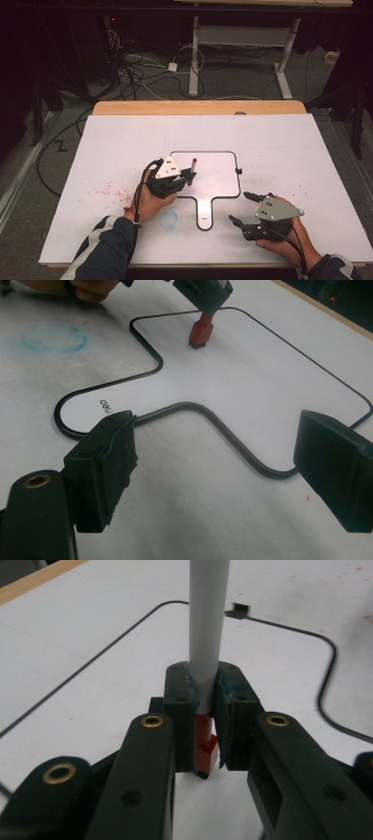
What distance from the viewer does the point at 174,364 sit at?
8.46 inches

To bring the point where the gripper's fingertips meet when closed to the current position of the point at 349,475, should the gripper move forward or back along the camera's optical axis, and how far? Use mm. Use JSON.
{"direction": "back", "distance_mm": 40}

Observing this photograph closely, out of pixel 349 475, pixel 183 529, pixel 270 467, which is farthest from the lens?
pixel 270 467

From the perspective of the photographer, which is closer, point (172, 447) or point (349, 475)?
point (349, 475)

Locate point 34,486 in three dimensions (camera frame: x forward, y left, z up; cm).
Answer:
(6.3, 3.7, -1.7)

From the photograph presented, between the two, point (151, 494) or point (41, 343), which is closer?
point (151, 494)

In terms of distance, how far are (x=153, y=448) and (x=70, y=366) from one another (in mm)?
95

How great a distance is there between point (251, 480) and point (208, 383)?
88 millimetres

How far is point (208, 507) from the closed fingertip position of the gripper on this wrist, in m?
0.049

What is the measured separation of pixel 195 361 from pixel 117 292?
146 millimetres

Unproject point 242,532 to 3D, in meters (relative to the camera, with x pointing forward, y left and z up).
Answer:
(0.132, -0.030, -0.059)

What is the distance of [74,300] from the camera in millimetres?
262

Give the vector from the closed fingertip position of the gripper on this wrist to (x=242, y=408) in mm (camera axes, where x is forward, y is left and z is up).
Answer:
(82, -31, 15)

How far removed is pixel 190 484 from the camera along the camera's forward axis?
5.73 inches

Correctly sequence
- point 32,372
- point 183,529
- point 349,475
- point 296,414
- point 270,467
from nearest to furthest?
1. point 349,475
2. point 183,529
3. point 270,467
4. point 32,372
5. point 296,414

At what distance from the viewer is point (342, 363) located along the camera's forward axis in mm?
289

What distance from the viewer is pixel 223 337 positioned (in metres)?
0.264

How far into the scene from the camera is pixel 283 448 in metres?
0.174

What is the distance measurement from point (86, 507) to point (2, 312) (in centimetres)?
23.6

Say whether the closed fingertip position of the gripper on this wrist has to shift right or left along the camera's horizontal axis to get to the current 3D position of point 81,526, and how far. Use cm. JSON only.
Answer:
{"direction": "left", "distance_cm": 4.1}

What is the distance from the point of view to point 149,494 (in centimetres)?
13.7

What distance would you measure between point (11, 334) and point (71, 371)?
0.066 meters

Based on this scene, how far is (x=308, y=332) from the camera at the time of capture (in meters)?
0.331

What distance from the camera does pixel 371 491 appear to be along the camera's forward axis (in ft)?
0.225

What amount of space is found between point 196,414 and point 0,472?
118 millimetres

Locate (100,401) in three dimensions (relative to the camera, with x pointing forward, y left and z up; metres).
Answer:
(0.170, 0.057, 0.012)

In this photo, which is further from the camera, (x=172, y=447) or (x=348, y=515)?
(x=172, y=447)
